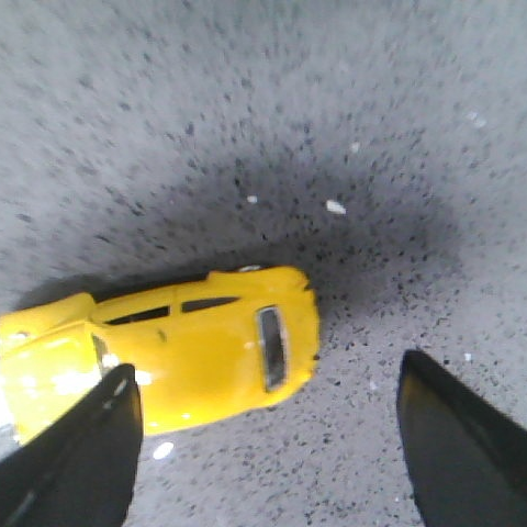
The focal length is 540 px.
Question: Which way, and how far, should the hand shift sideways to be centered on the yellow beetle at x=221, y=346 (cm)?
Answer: 1.6 cm to the left

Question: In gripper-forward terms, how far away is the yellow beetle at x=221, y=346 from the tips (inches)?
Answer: Around 1.6 in

